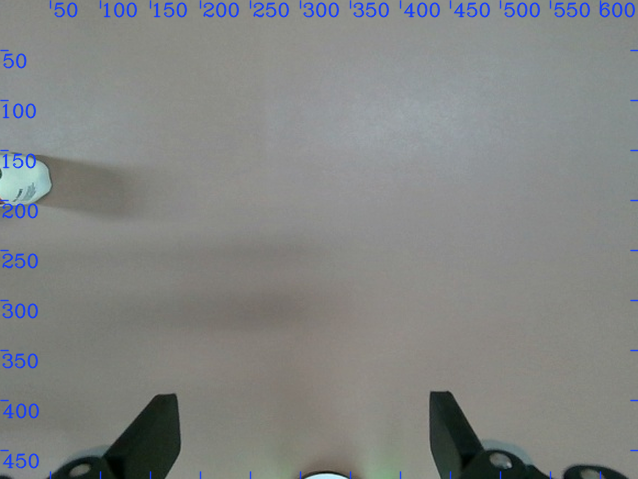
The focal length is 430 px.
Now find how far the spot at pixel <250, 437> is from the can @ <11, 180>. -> about 531 millimeters
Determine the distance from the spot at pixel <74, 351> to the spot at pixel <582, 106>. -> about 885 millimeters
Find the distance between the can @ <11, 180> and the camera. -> about 571 millimeters
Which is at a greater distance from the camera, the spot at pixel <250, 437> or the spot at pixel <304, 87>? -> the spot at pixel <250, 437>
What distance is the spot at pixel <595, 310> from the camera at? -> about 659 millimeters
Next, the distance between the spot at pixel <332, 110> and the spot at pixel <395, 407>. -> about 489 millimeters
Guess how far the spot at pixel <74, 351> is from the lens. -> about 711 millimeters
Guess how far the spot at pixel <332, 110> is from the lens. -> about 625 millimeters
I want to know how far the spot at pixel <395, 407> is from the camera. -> about 704 millimeters
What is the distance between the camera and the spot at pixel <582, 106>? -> about 607 millimeters
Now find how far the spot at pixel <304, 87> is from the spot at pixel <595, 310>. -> about 573 millimeters
